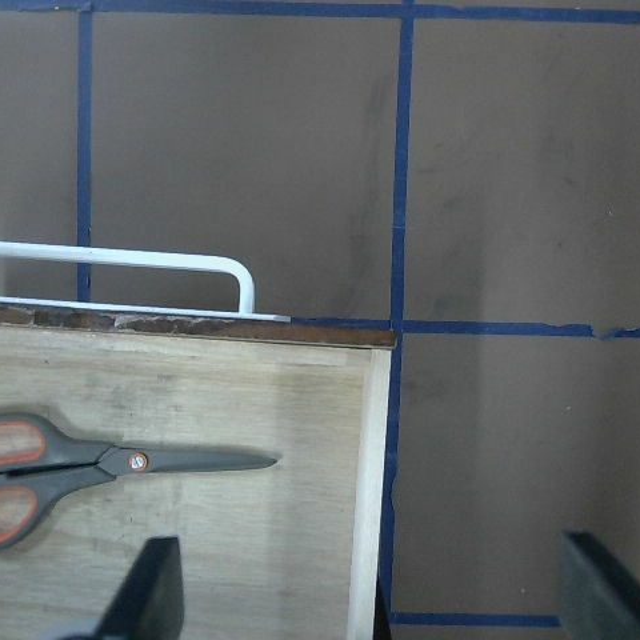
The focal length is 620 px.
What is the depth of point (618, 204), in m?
0.47
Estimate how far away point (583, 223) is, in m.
0.48
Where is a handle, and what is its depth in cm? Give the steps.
Position in the image: (0, 443)
Edges: (14, 413), (23, 469)
Size in the image = √((23 − 14)² + (469 − 413)²) = 57 px
True size ≈ 3.2 cm
Distance = focal length × true size / size in the image = 620 × 3.2 / 57 = 34.8 cm
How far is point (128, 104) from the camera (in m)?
0.47
